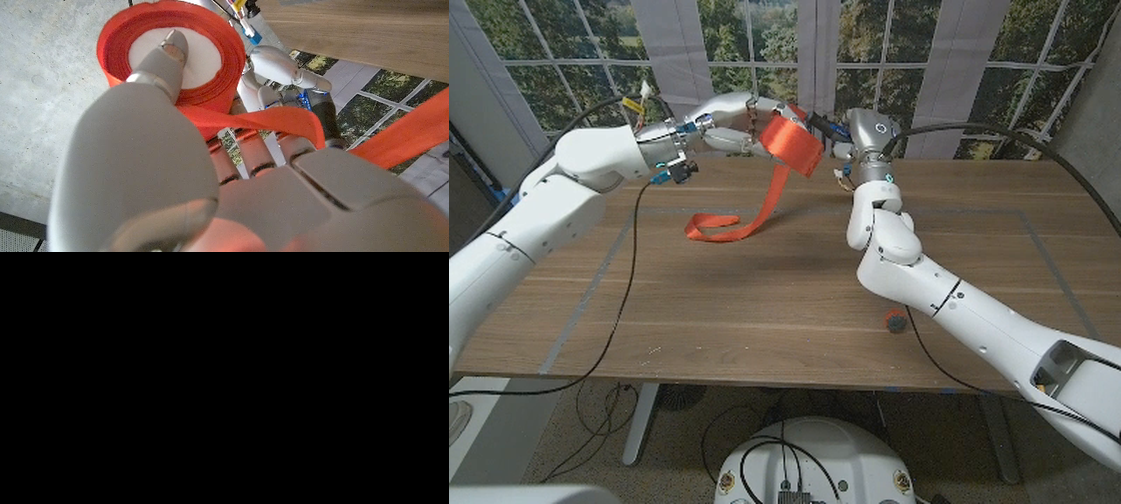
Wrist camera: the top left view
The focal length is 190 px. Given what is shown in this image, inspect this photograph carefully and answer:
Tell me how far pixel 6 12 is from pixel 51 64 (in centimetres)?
19.1

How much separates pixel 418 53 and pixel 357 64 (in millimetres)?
210

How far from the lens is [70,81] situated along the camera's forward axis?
2.557 feet

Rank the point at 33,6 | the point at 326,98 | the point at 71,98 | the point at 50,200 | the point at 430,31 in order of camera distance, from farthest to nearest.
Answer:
1. the point at 50,200
2. the point at 71,98
3. the point at 33,6
4. the point at 430,31
5. the point at 326,98

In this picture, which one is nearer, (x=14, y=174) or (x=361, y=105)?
(x=361, y=105)

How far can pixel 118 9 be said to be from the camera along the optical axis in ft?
2.434

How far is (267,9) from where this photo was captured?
83.4 centimetres

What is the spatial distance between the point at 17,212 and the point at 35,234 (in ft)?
0.468

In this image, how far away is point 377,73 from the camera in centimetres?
62.8

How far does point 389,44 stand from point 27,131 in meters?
1.344

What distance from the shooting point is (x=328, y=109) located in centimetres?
28.9

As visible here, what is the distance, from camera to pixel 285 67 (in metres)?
0.254

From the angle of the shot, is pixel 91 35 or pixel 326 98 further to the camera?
pixel 91 35

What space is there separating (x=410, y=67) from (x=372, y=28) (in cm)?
13.3

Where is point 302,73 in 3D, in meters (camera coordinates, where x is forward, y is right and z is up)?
(0.267, 0.100, 0.063)

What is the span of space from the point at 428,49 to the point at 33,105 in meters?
1.294

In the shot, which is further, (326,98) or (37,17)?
(37,17)

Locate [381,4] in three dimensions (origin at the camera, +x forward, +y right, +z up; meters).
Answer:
(0.449, 0.325, 0.235)

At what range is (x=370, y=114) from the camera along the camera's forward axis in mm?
572

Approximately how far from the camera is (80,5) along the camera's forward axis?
69.6 cm

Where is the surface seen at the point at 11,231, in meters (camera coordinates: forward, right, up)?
(0.892, -1.107, -0.505)

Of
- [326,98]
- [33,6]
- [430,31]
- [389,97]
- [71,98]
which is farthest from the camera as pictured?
[71,98]

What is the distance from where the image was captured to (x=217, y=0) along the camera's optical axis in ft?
0.758
